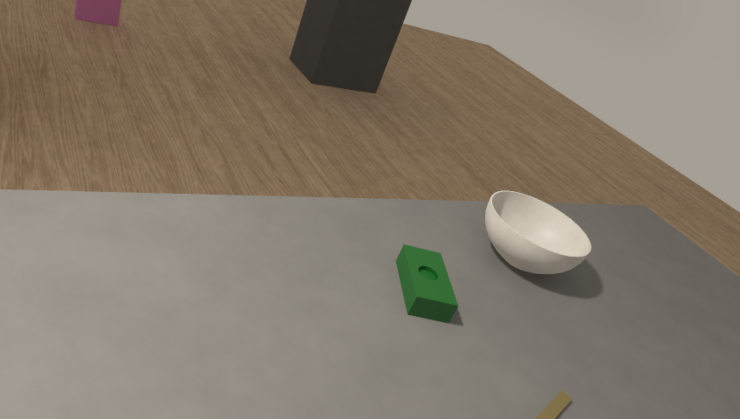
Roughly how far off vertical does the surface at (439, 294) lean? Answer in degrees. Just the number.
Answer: 90
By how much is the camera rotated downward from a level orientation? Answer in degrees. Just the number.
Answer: 29
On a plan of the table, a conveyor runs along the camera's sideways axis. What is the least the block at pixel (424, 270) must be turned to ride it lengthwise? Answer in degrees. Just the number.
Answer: 84
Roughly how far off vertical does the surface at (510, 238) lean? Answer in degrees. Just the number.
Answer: 9
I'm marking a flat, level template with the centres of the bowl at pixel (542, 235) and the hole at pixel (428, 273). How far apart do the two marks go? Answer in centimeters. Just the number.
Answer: 18
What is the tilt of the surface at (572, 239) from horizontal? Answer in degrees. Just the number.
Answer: 75
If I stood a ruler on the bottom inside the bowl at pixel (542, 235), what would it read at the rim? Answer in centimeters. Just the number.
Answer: 5
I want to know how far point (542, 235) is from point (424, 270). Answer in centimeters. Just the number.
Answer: 22
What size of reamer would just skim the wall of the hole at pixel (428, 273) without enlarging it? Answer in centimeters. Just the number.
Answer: 2
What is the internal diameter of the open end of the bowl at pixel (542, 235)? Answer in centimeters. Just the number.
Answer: 12
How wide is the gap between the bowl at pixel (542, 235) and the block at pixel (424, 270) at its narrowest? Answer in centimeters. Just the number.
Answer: 8
